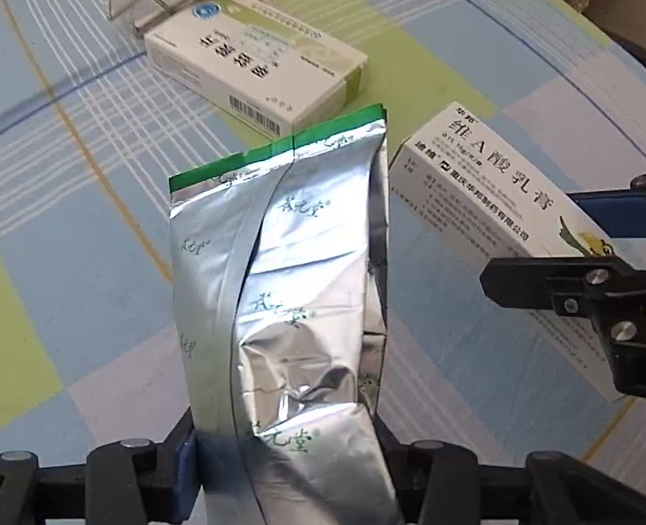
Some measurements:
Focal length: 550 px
> Which one is closer to the lens, the green top strip located at (279,147) or the spot at (487,402), in this image?
The green top strip located at (279,147).
> Who's farther from the camera here, the spot at (263,297) or the spot at (244,32)?
The spot at (244,32).
> Please tell me the depth of the spot at (618,217) as seen from the camera. Use centimetres. Round it. Write numbers in words.
Eighteen centimetres.
